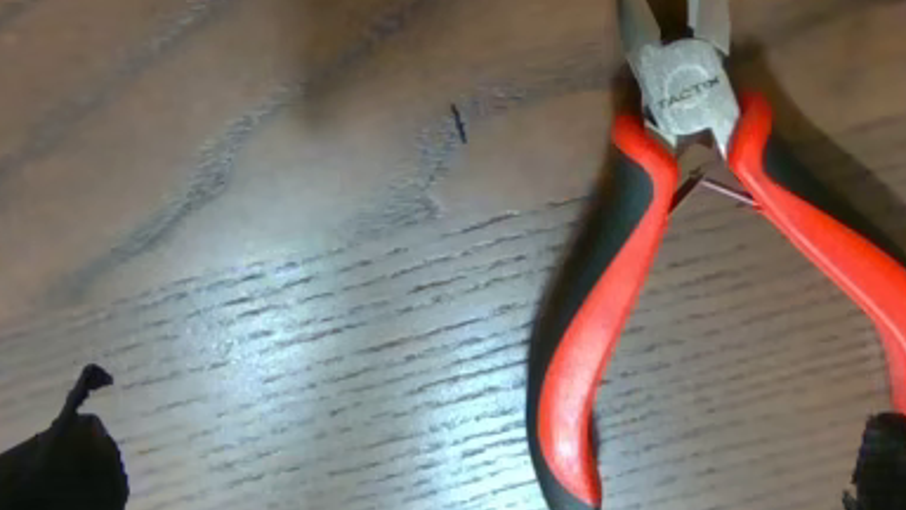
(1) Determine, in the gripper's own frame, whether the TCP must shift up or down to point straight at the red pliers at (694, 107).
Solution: up
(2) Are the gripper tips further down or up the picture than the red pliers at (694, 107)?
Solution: down
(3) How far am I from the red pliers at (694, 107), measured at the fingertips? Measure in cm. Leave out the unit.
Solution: 6.4
